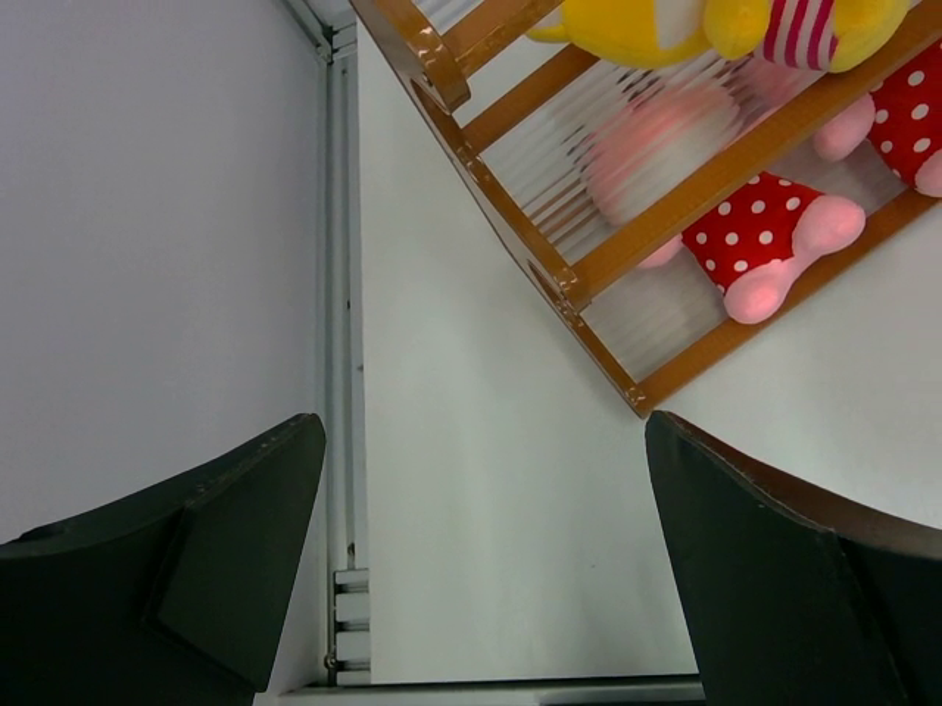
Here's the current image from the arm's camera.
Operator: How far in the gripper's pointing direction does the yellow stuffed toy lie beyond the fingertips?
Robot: 19.4 cm
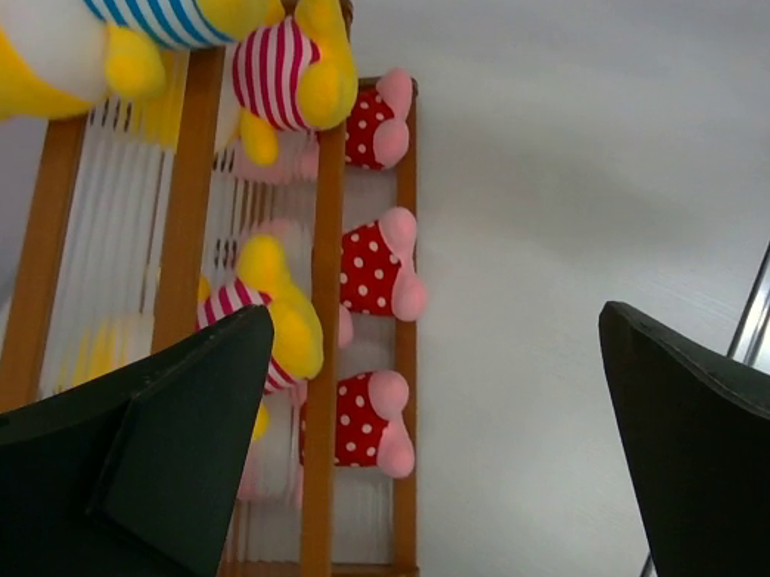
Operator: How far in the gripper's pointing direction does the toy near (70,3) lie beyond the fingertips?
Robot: 19.5 cm
